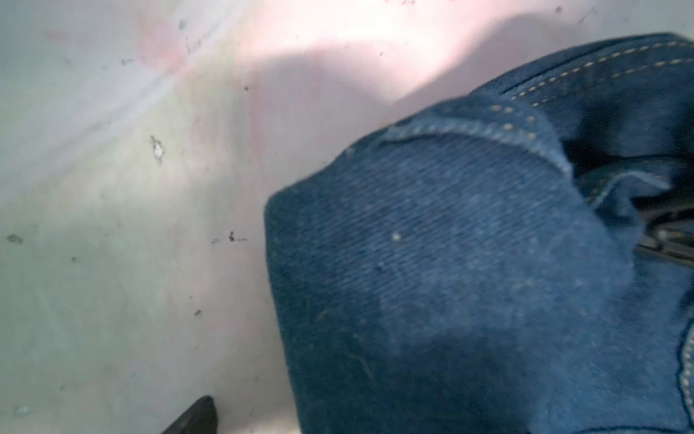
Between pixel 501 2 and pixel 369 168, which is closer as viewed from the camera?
pixel 369 168

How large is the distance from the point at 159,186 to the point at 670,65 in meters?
0.157

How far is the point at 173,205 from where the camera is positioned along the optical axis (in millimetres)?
94

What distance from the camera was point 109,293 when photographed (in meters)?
0.086

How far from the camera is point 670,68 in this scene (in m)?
0.084

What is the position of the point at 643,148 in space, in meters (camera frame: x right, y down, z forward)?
(0.092, -0.020, 0.090)

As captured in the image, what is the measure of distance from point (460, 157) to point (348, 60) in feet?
0.249

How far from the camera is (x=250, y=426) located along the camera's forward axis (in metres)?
0.095

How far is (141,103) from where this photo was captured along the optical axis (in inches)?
3.69

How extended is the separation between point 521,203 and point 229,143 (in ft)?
0.302

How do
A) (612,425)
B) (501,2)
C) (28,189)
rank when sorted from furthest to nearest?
(501,2) → (612,425) → (28,189)

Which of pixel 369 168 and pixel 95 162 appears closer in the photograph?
pixel 369 168

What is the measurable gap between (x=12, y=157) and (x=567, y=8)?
0.243 m

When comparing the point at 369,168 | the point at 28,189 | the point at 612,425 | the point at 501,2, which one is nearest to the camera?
the point at 369,168

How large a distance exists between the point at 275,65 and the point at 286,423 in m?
0.125

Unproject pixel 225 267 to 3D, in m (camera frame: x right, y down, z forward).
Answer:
(-0.043, 0.017, 0.097)

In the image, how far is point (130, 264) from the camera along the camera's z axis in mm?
89

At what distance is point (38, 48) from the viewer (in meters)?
0.087

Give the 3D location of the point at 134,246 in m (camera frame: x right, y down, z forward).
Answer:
(-0.070, 0.009, 0.090)

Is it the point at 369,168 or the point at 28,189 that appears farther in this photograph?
the point at 28,189

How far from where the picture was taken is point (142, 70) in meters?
0.095

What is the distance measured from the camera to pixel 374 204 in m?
0.061

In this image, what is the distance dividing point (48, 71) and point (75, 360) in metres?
0.083
